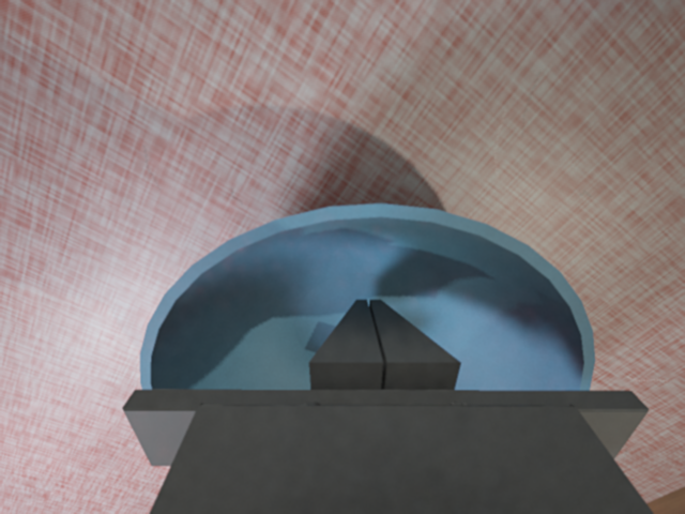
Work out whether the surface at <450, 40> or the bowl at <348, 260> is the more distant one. The bowl at <348, 260> is more distant.
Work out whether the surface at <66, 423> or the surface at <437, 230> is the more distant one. The surface at <66, 423> is more distant.
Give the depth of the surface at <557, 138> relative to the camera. Maybe 10.3 cm.
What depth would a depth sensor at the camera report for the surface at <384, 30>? 8.9 cm or so.
